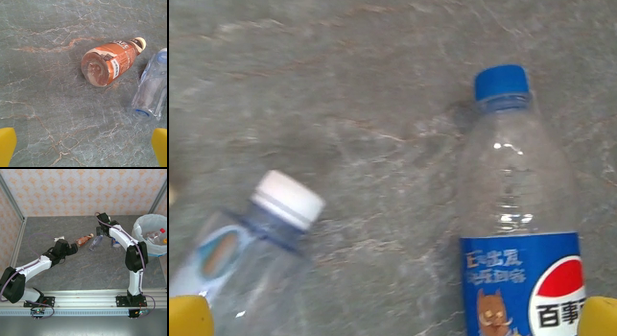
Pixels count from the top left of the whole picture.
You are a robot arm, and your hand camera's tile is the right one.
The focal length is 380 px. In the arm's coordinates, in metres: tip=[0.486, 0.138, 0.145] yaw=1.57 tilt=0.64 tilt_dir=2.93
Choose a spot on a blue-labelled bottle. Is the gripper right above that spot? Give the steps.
Blue-labelled bottle: at (524, 273)
Going straight down, the gripper lands at: (361, 270)
Gap right in the picture ~ 0.074 m
Gap up in the picture ~ 0.002 m
Picture right, in the arm's axes = (cos(yaw), sin(yaw)) = (cos(1.57), sin(1.57)) = (0.001, 1.000)
Picture up, in the arm's axes = (-sin(yaw), cos(yaw)) = (-1.000, 0.001)
Move = gap right * picture right + gap up * picture up = 0.074 * (0.001, 1.000) + 0.002 * (-1.000, 0.001) = (-0.002, 0.074) m
New position = tip + move = (0.486, 0.138) + (-0.002, 0.074) = (0.484, 0.212) m
Distance to move = sqrt((-0.002)**2 + 0.074**2) = 0.074 m
Lined up (within 0.02 m)? 0.074 >= 0.02, so no
